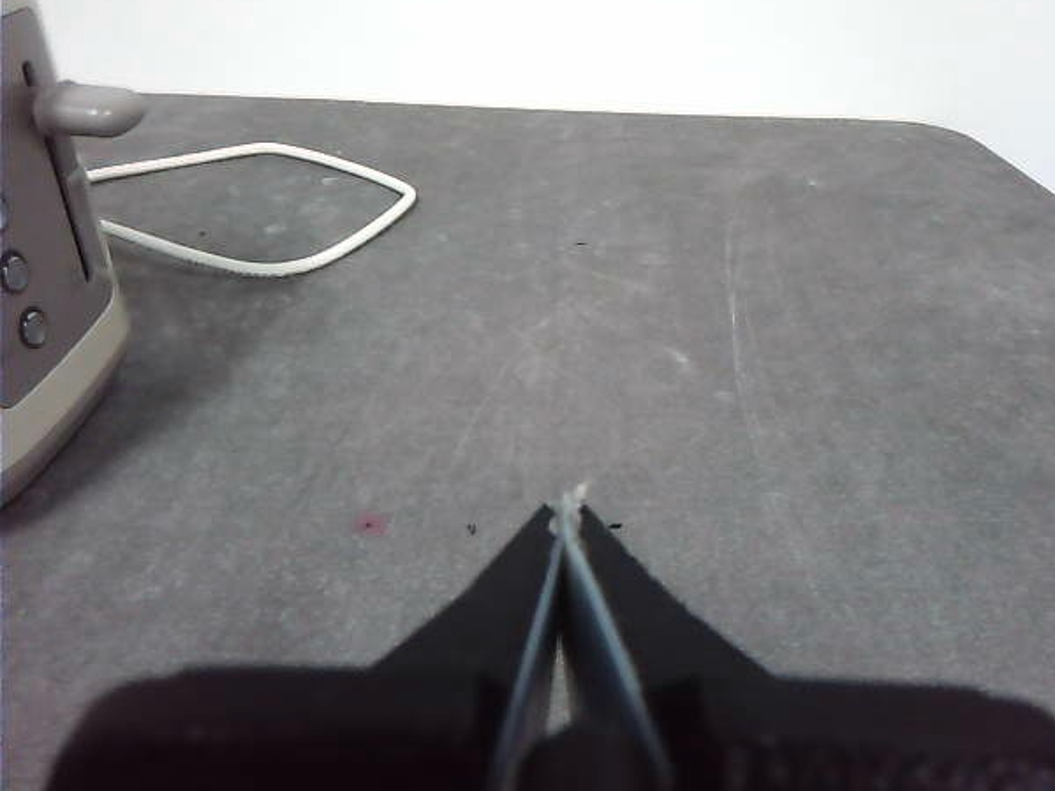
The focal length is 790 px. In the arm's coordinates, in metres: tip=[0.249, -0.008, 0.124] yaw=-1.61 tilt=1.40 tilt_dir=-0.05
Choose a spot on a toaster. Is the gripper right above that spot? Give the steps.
Toaster: at (44, 280)
Going straight down, the gripper lands: below the image
Gap right in the image ~ -0.180 m
Gap up in the image ~ 0.147 m
Image right, in the arm's axes = (cos(yaw), sin(yaw)) = (cos(-1.61), sin(-1.61)) = (-0.039, -0.999)
Image up, in the arm's axes = (-sin(yaw), cos(yaw)) = (0.999, -0.039)
Move = gap right * image right + gap up * image up = -0.180 * (-0.039, -0.999) + 0.147 * (0.999, -0.039) = (0.154, 0.174) m
Target = tip + move = (0.249, -0.008) + (0.154, 0.174) = (0.403, 0.166) m
Length of the move = sqrt(0.154**2 + 0.174**2) = 0.232 m
Lined up (within 0.02 m)? 0.232 >= 0.02, so no
